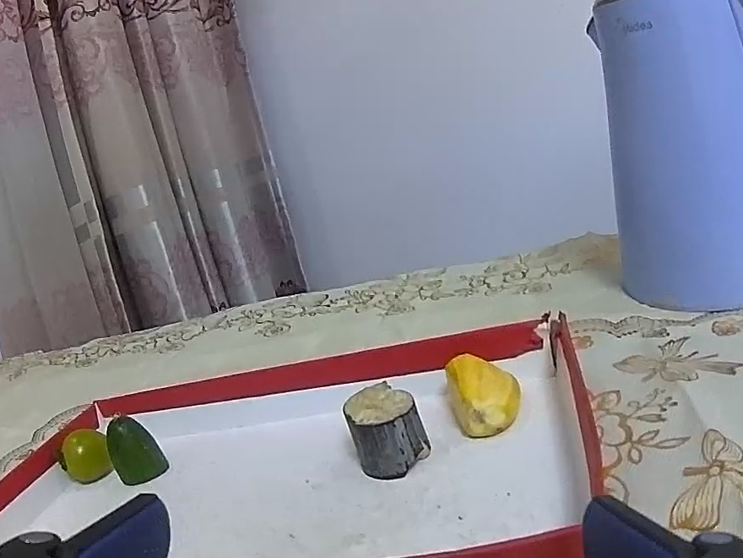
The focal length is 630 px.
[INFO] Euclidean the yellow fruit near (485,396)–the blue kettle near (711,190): 23 centimetres
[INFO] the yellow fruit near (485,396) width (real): 4 centimetres
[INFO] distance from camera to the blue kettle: 37 centimetres
